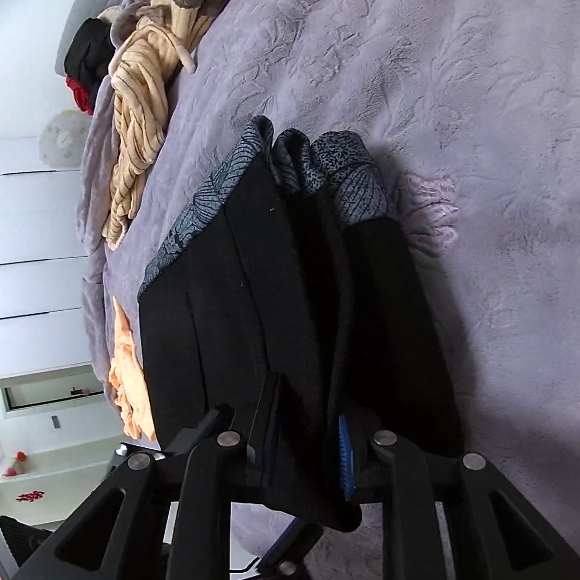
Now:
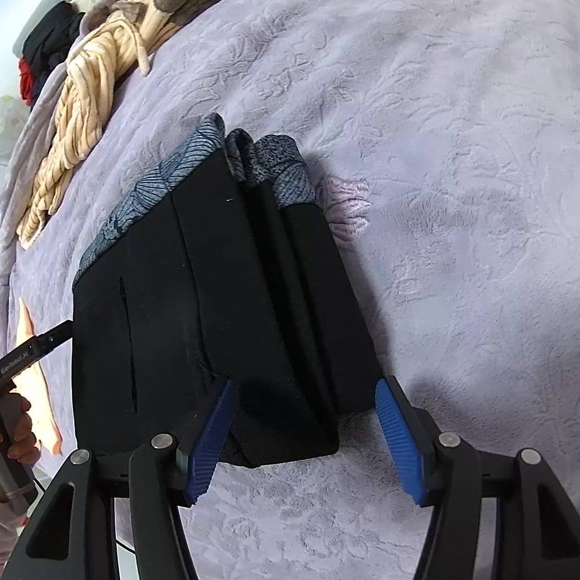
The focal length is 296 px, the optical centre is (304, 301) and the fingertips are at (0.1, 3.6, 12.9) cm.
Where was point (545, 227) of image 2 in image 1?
out of view
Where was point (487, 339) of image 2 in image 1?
out of view
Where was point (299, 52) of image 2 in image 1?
[341, 24]
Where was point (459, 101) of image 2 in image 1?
[546, 64]
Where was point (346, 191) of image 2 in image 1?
[428, 192]
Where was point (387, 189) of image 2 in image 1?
[476, 190]
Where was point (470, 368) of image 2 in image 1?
[566, 424]
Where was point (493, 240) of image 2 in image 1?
out of view
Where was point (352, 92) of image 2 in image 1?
[416, 64]
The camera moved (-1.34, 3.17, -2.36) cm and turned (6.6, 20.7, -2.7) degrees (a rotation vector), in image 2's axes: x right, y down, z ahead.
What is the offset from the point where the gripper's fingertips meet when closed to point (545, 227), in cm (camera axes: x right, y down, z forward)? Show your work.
Match in image 1: out of view, so can't triangulate
Depth ≈ 11.1 cm
Right of the camera ≈ 12.5 cm
Down from the camera ≈ -3.8 cm
Offset = (right, down, depth) − fingertips = (12.5, -3.8, 11.1) − (0.1, 3.6, 12.9) = (12.4, -7.4, -1.8) cm
Would the fingertips close on that exact spot? no
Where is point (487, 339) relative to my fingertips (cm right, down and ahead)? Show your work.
Match in image 1: out of view, so can't triangulate
Depth ≈ 12.5 cm
Right of the camera ≈ 9.1 cm
Down from the camera ≈ 1.9 cm
Offset = (right, down, depth) − fingertips = (9.1, 1.9, 12.5) − (0.1, 3.6, 12.9) = (9.0, -1.7, -0.4) cm
Would the fingertips close on that exact spot? no
